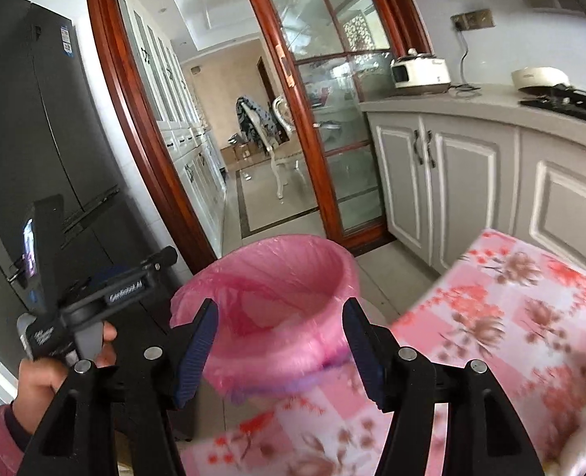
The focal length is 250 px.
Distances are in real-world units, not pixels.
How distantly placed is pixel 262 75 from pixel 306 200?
397.9 centimetres

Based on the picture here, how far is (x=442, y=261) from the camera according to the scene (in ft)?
2.950

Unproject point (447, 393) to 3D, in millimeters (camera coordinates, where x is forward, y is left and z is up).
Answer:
(63, -54, -53)

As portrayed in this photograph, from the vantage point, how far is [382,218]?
4.832ft

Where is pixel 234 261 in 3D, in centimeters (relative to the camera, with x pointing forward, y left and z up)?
(40.6, 9.4, -3.9)

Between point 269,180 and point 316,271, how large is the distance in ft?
10.114

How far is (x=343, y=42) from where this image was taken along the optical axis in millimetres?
1007

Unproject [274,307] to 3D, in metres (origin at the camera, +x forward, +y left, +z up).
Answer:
(0.436, 0.033, -0.122)

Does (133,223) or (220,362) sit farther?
(133,223)

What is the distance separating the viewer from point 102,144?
78.6 cm

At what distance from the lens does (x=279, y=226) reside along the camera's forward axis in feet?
6.673

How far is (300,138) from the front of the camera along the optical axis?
1156mm

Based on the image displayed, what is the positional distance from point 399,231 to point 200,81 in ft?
16.815

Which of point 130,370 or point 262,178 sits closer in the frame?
point 130,370

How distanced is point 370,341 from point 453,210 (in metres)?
0.836

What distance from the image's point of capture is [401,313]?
3.200ft

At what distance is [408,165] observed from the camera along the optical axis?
90.2cm

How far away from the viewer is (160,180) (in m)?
1.030

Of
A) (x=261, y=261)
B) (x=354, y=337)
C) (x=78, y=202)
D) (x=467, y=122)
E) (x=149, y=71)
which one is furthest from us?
(x=149, y=71)

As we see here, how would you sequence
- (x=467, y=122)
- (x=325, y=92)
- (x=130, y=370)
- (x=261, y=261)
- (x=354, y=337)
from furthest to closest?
1. (x=325, y=92)
2. (x=467, y=122)
3. (x=261, y=261)
4. (x=354, y=337)
5. (x=130, y=370)

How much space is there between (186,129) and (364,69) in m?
1.591

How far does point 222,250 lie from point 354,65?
5.224ft

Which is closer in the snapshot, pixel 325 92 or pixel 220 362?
pixel 220 362
